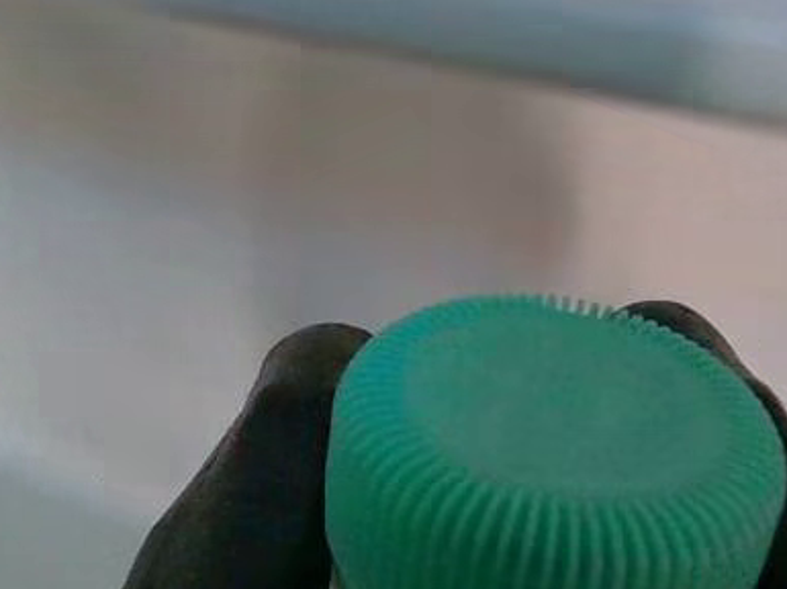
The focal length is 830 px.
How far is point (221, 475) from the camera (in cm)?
6.4
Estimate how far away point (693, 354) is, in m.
0.070
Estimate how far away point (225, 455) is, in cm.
6.6
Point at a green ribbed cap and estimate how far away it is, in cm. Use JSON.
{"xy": [557, 481], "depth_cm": 5.7}
